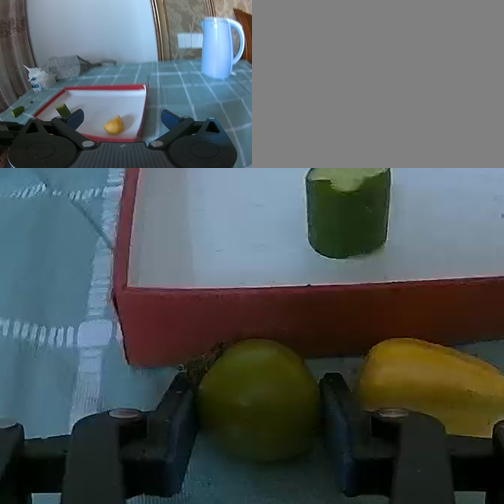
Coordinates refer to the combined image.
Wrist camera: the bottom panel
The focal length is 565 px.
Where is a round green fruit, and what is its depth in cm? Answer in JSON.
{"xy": [261, 399], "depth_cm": 13.2}
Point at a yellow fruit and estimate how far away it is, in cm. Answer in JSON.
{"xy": [438, 384], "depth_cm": 14.7}
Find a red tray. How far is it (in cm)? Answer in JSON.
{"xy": [445, 309], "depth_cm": 17.9}
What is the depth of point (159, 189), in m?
0.274
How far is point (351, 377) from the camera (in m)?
0.181
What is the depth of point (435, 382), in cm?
14.7
